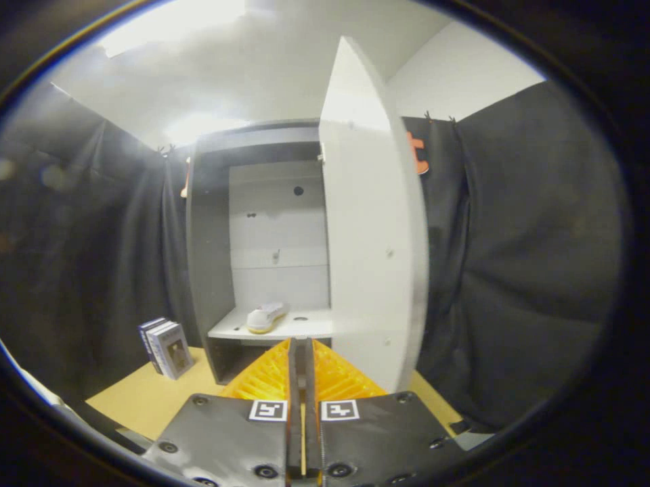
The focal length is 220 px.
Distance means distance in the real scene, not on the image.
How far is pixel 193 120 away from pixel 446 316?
89.00 inches

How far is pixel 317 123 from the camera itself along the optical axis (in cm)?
48.3

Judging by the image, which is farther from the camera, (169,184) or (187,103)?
(187,103)

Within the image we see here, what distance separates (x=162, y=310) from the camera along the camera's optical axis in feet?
2.934

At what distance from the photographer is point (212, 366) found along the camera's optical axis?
45.9cm

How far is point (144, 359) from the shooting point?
0.630m

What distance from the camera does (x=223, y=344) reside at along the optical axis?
1.850 ft

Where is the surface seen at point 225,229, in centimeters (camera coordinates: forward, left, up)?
(71.1, 34.3, 5.8)

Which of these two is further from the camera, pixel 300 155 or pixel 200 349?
pixel 200 349

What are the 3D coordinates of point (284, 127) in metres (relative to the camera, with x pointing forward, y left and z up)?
(0.482, 0.094, 0.338)

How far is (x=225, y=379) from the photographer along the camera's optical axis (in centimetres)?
47.9

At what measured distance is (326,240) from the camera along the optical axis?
31.63 inches

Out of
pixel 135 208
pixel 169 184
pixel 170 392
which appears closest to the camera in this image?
pixel 170 392

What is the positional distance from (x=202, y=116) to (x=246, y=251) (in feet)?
4.834

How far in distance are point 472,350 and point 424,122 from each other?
133.8 centimetres

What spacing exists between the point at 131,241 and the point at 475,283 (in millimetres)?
1629

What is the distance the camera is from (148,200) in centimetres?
90.6

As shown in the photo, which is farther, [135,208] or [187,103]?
[187,103]

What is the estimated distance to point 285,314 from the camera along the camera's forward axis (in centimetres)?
64.9

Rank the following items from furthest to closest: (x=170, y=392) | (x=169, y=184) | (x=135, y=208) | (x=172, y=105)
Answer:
(x=172, y=105)
(x=169, y=184)
(x=135, y=208)
(x=170, y=392)

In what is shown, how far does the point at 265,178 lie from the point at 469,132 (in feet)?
3.371

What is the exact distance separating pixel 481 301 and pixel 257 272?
0.970m

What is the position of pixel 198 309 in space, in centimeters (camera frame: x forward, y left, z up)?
(45.8, 30.9, -18.5)
